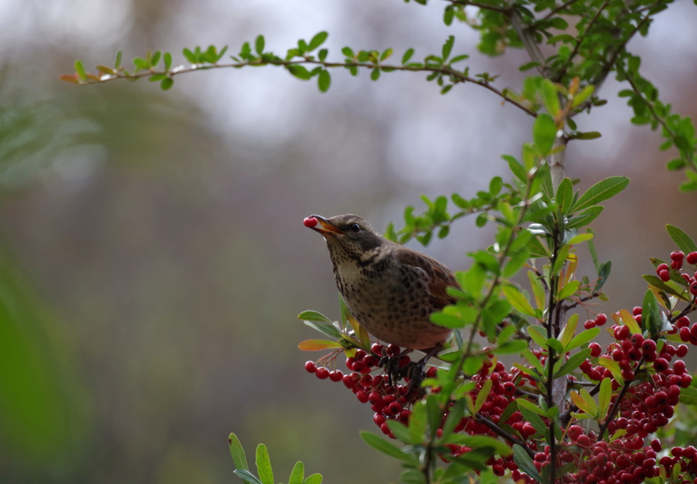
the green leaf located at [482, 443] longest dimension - 3 cm
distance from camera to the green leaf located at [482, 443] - 42 cm
